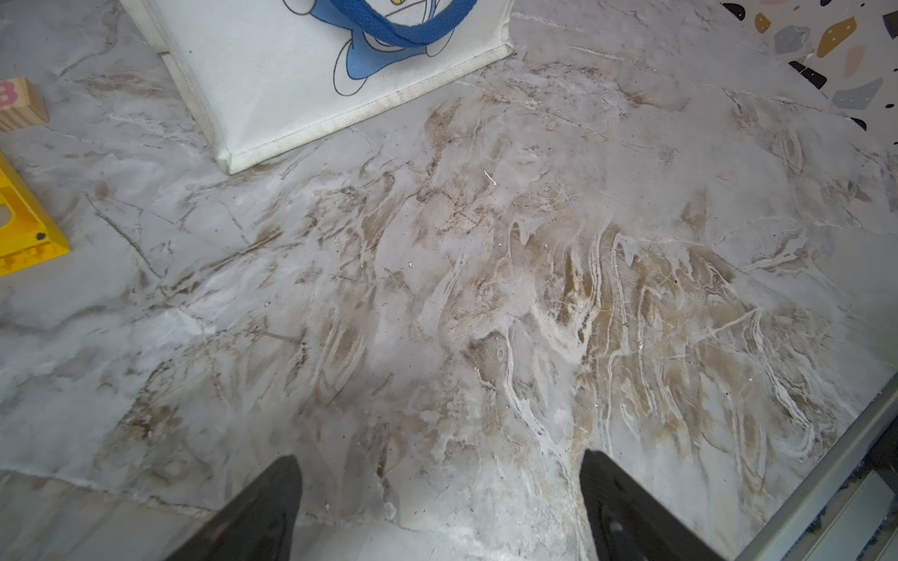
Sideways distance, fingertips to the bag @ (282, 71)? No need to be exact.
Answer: 116 mm to the left, more or less.
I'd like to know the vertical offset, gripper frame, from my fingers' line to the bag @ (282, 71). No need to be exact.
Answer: Should be 118 mm up.
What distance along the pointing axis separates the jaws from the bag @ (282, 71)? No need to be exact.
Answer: Around 206 mm to go.
